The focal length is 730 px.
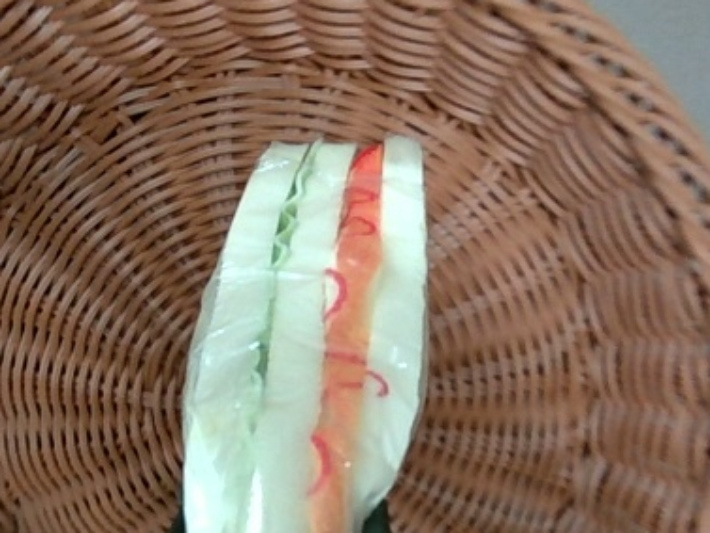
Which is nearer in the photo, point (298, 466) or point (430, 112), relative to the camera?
point (298, 466)

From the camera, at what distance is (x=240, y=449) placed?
0.141m

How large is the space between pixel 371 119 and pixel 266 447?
0.417ft

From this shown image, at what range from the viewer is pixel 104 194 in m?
0.244

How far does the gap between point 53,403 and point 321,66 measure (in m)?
0.147

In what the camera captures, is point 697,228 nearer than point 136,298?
Yes

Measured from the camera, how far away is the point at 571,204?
0.230 meters

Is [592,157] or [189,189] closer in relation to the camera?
[592,157]

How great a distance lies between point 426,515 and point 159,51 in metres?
0.176

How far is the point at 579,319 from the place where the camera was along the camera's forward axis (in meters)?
0.242

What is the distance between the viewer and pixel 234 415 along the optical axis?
0.477 feet

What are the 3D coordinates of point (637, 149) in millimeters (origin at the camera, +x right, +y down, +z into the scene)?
(74, -31, 195)

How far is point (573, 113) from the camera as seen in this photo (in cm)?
20.5

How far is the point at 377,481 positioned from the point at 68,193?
0.516 ft

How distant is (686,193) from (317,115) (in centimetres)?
11.2

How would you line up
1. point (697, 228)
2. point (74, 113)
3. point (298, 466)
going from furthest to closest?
point (74, 113), point (697, 228), point (298, 466)

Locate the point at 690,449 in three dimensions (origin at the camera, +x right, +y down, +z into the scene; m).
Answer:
(0.098, 0.054, 0.213)

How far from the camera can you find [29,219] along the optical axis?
24.6 centimetres

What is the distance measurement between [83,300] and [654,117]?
0.611ft

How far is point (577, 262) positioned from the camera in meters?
0.238

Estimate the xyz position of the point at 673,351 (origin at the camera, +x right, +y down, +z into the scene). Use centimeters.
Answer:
(9.3, 2.5, 21.5)

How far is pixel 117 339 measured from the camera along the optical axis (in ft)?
0.819

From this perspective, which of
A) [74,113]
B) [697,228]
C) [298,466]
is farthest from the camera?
[74,113]
